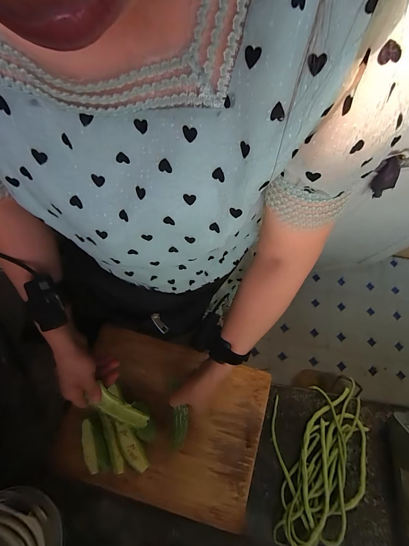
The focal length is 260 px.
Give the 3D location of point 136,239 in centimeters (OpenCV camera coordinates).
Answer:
(-6.4, -3.1, 24.7)

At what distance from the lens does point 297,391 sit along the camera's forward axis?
56.3 centimetres

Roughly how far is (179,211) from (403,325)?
158.5cm

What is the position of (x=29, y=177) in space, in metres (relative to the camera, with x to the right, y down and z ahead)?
(-0.145, -0.079, 0.216)

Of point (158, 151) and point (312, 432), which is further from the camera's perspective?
point (312, 432)

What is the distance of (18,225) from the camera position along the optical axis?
0.34 meters

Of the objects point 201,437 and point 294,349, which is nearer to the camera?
point 201,437

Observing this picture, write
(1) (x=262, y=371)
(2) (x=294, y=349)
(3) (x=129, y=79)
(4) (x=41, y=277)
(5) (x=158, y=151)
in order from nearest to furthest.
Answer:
(3) (x=129, y=79)
(5) (x=158, y=151)
(4) (x=41, y=277)
(1) (x=262, y=371)
(2) (x=294, y=349)

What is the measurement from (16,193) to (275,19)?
0.24 m

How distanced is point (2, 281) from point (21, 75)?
671 mm

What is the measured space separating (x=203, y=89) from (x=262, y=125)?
4.3 cm

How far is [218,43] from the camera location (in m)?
0.15

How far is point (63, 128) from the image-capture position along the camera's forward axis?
192 mm

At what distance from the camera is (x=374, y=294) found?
55.80 inches

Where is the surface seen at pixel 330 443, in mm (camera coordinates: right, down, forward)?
(248, 336, 516)

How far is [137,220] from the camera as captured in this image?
0.744 ft

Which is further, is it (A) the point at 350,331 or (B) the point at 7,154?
(A) the point at 350,331

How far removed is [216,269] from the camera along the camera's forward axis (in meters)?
0.39

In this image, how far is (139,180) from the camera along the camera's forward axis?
20.9 cm

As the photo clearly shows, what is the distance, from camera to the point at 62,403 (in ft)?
1.71

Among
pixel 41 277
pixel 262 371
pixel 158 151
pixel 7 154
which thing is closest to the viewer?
pixel 158 151

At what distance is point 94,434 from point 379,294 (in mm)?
1487

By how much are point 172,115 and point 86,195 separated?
0.10 meters
